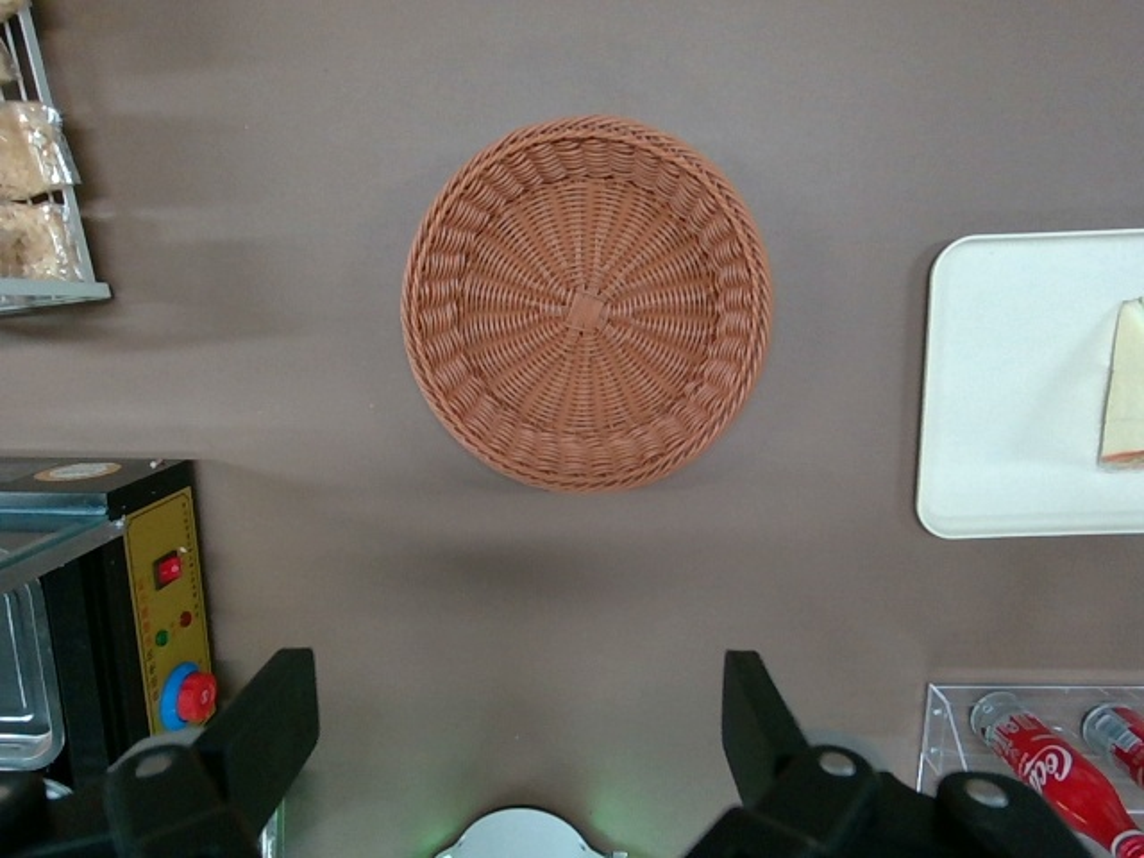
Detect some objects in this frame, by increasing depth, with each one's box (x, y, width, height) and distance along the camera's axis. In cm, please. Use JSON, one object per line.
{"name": "gray metal rack", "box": [0, 7, 111, 308], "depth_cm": 52.6}
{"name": "black toaster oven", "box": [0, 458, 216, 330], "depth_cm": 54.0}
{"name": "red soda bottle", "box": [971, 692, 173, 166], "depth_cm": 56.2}
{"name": "round wicker basket", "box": [402, 116, 370, 376], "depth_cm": 58.9}
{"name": "white rectangular tray", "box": [917, 229, 227, 309], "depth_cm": 59.3}

